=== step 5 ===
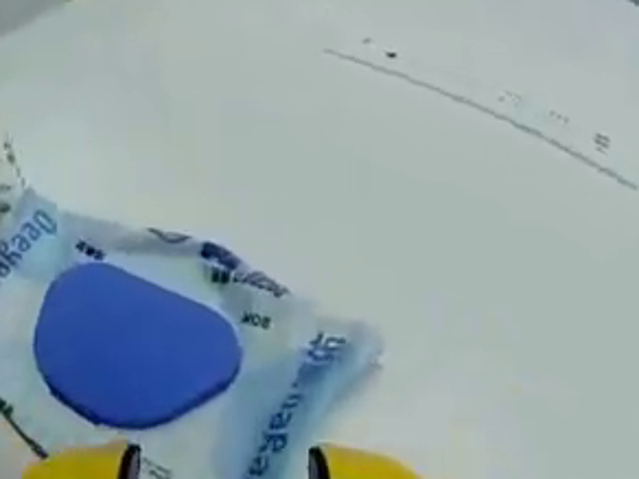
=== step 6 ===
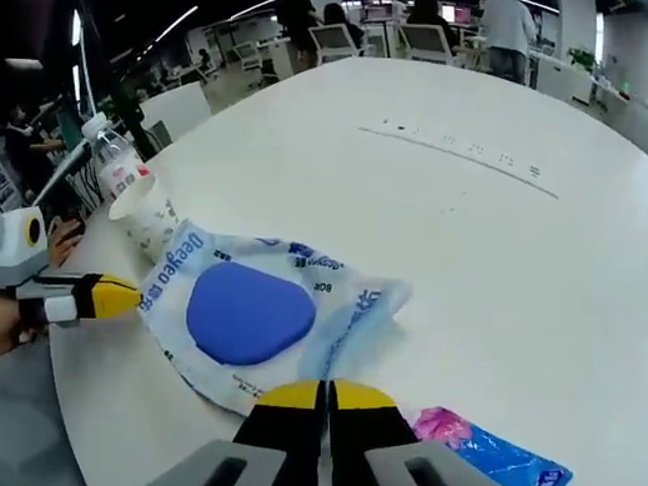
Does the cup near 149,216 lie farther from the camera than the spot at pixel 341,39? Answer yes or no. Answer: No
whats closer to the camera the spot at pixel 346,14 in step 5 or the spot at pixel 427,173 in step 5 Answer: The spot at pixel 427,173 in step 5
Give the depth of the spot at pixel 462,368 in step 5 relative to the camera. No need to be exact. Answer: ~8 inches
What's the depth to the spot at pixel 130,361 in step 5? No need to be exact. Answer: ~7 inches
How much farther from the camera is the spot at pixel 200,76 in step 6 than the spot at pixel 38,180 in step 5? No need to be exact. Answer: 155 inches
